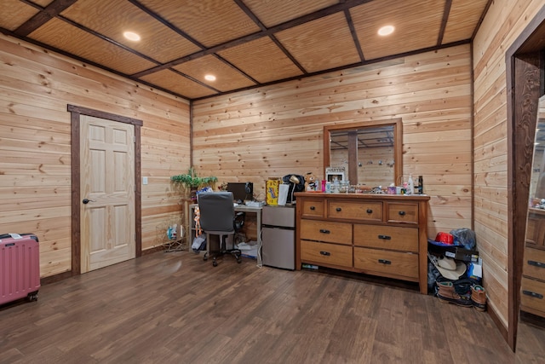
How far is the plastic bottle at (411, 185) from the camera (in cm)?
295.7
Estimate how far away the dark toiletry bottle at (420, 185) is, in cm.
301.8
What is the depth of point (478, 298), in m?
2.286
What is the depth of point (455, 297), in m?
2.416
